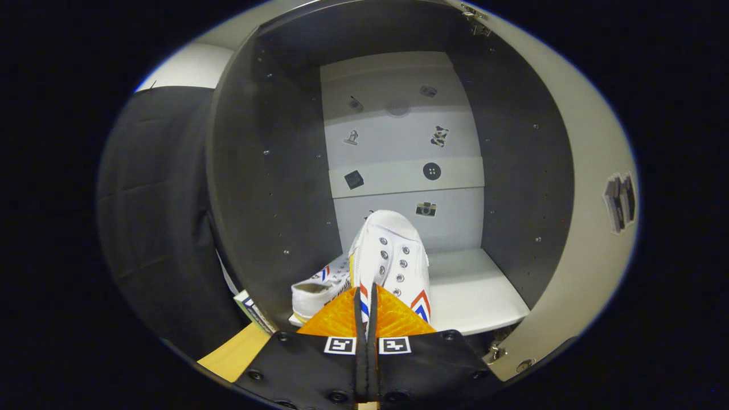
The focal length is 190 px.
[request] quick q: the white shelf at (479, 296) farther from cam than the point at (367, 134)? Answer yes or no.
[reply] no
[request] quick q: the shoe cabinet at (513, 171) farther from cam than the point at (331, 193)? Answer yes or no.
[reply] no
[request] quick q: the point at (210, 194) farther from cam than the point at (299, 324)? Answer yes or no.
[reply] no
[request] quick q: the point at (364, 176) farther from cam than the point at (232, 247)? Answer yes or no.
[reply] yes
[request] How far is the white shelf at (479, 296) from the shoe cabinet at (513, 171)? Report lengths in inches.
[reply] ~8.8 in
